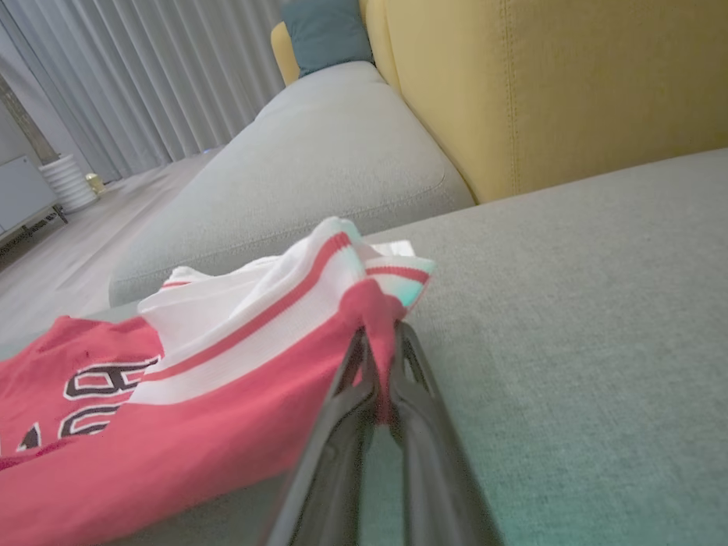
Tell me how far into the scene the point at (38, 279) sits, measured from the camera. [feet] Format: JSON
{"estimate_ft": 6.2}
Measure the point at (626, 85) to the point at (339, 61), straight line. [feet] Format: JSON
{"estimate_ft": 7.6}
how much deeper in the frame is the point at (48, 115) than the point at (611, 261)
[feet] Format: JSON
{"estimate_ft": 10.0}
The point at (632, 285) vs the point at (626, 85): is the first one nearer the camera? Format: JSON
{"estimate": true}
the depth at the point at (339, 61)? [feet] Format: JSON
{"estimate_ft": 7.9}
Range to the point at (42, 246)? [feet] Format: JSON
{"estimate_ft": 8.0}
Could you tell me how far apart the point at (632, 285) and the point at (48, 115) really are? [feet] Format: JSON
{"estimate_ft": 14.1}
